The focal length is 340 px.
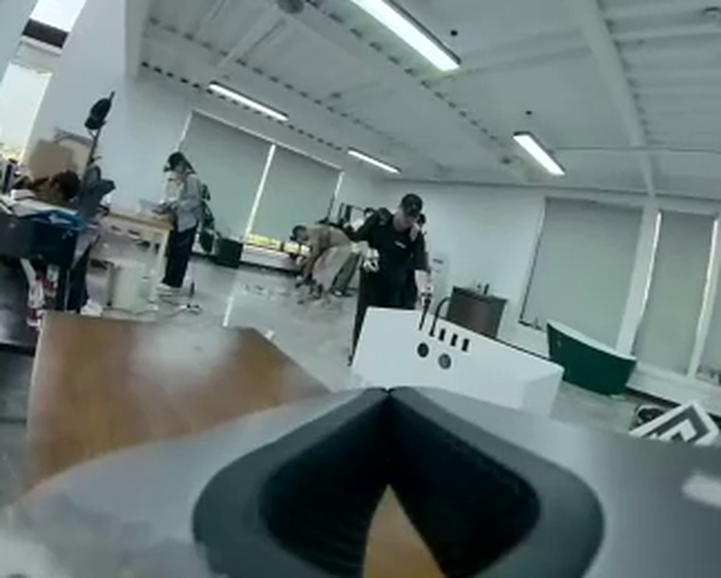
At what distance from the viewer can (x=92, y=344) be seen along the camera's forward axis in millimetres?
646

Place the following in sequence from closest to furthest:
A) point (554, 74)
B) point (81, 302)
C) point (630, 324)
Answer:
point (81, 302) → point (554, 74) → point (630, 324)

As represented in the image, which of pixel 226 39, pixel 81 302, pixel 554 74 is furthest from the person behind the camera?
pixel 226 39

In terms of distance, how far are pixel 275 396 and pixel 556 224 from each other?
4.34 metres

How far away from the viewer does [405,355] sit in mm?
2618

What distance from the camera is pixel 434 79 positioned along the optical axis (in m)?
2.90

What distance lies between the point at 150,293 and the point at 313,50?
2.95 metres

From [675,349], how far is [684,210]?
1.69 meters

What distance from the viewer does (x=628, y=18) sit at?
1.33 m

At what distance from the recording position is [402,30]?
179.5cm

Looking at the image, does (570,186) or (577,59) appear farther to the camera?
(570,186)

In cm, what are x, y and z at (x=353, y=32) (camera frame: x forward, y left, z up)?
(240.4, 8.3, 223.9)

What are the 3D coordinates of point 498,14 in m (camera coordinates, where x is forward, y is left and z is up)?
(1.757, -0.990, 1.910)

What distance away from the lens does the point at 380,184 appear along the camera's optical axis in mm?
4761

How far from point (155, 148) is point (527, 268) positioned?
5.64 meters

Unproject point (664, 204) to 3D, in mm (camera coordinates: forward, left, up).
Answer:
(3151, -3731, 862)

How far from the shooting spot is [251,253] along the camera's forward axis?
5.01m

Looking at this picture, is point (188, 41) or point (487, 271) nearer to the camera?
point (188, 41)

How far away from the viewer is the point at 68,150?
3.79 m

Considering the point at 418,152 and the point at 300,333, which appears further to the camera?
the point at 418,152

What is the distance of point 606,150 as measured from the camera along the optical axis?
293.4 centimetres

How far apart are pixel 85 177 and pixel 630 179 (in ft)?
18.54

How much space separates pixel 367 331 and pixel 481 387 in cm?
105.8
